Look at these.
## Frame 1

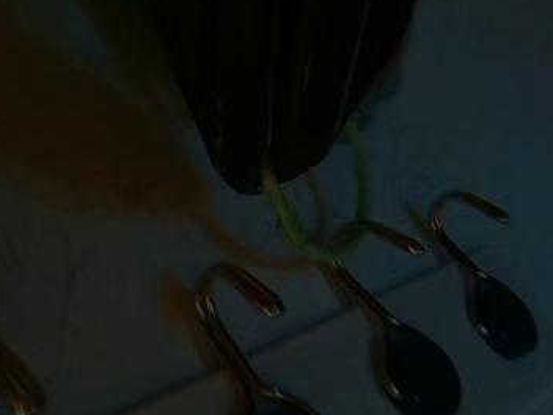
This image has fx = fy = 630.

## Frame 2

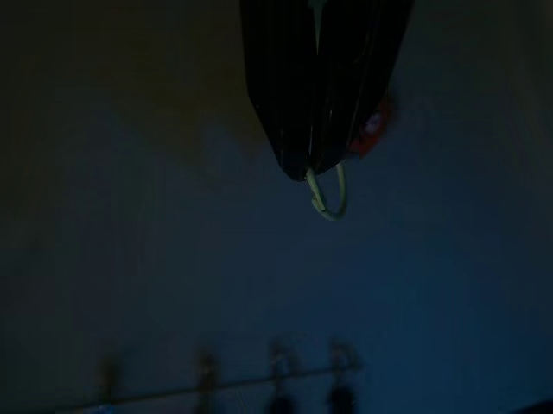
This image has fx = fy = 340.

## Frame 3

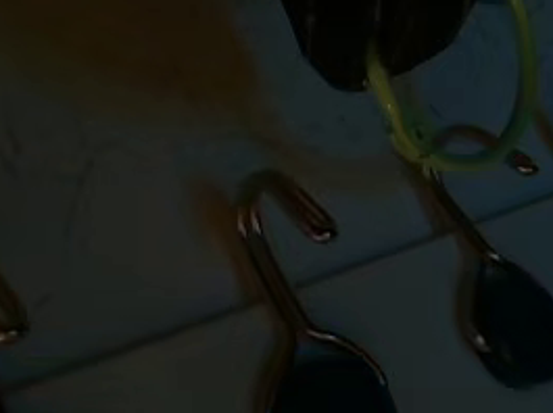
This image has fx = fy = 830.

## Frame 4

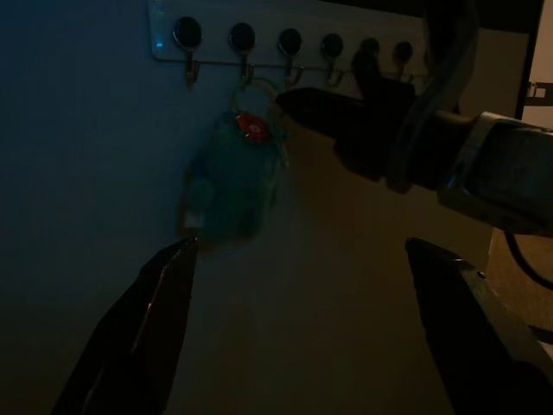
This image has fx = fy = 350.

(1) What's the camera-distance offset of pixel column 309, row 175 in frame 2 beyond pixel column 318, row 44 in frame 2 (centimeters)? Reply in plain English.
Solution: Pixel column 309, row 175 in frame 2 sits 3.2 cm further back.
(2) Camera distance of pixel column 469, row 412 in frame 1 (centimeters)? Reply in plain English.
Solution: I'd say 12.6 cm.
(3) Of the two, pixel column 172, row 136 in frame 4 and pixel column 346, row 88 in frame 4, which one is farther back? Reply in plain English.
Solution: Looks like pixel column 346, row 88 in frame 4.
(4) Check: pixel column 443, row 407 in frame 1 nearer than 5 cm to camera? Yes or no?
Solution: No
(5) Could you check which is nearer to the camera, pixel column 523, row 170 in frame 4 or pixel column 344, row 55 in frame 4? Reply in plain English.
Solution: I'd say pixel column 523, row 170 in frame 4.
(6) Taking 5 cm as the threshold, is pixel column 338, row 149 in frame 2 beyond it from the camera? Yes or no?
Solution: Yes
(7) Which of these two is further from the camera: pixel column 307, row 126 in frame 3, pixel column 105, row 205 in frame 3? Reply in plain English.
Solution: Pixel column 307, row 126 in frame 3 is further away.
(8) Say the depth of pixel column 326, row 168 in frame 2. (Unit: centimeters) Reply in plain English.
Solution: That's 9.3 cm.
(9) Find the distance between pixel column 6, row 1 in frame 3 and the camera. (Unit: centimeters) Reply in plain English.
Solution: Pixel column 6, row 1 in frame 3 sits about 10.3 cm away.
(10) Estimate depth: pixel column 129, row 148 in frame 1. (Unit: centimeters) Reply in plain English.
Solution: Approximately 10.6 cm.
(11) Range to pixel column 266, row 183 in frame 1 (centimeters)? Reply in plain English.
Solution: Estimated at 10.4 cm.
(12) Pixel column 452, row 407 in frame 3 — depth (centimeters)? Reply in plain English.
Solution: 11.9 cm or so.
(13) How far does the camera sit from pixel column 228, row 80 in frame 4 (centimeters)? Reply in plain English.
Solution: Its depth is about 28.1 cm.
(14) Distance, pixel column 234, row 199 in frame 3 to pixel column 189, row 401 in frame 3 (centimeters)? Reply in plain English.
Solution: About 2.8 cm apart.
